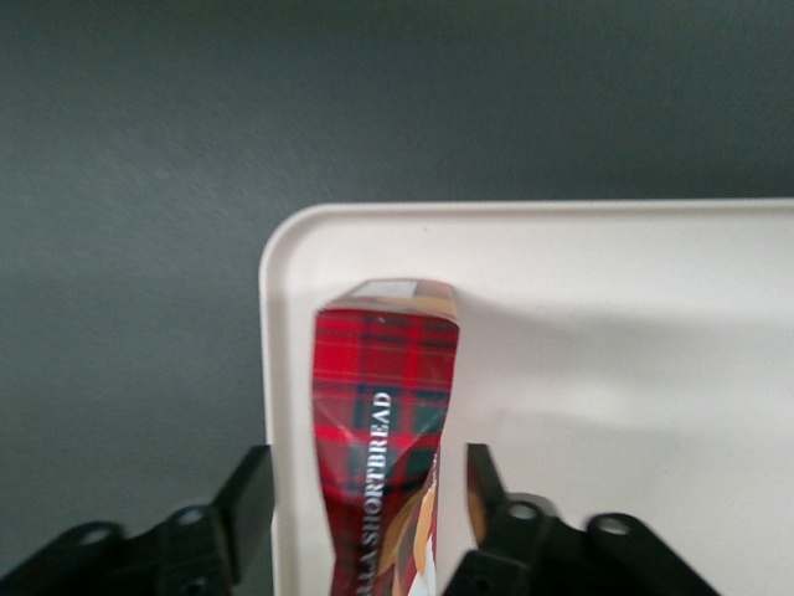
The planar move that aligns the end effector with the red cookie box @ 381,410 is 7 mm to the right and 32 mm up.
With respect to the gripper tips, the lateral displacement of the cream tray @ 620,371 is 116 mm to the right.
In the gripper's forward direction, the gap from the tips to the cream tray @ 620,371 measures 64 mm.
The TCP, moving up or down in the tool frame to center on the cream tray @ 620,371, needs to go 10 mm up.
In camera coordinates, the red cookie box @ 381,410 has a depth of 123 mm.
